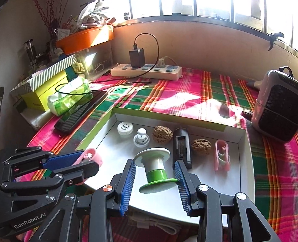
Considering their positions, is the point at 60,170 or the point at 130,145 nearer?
the point at 60,170

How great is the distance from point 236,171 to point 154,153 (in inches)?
5.51

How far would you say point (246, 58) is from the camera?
1.126ft

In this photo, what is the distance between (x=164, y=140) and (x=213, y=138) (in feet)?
0.278

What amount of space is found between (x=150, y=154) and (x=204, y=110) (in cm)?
20.0

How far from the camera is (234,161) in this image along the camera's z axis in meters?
0.162

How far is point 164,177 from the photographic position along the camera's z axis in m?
0.095

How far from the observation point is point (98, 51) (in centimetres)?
47.8

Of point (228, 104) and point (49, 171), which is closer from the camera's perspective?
point (49, 171)

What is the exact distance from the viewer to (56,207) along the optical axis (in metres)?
0.049

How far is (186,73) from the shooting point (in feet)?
1.384

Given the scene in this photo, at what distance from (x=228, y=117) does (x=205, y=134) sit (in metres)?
0.088

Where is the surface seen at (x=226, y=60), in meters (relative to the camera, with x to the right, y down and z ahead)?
(0.289, -0.237, 0.394)

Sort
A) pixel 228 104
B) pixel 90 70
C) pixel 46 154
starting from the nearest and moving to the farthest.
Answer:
1. pixel 46 154
2. pixel 228 104
3. pixel 90 70

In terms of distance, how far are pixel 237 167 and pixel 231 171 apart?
0.045 ft

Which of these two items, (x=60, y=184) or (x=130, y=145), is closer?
(x=60, y=184)

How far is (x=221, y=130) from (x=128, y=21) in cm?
58.7

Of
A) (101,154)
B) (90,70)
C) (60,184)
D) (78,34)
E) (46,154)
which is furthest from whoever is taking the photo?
(90,70)

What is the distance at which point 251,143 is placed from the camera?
18.4 cm

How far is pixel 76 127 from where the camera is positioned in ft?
0.858

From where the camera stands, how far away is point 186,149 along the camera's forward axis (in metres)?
0.169

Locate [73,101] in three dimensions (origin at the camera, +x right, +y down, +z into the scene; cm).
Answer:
(-21.4, -5.8, 32.5)
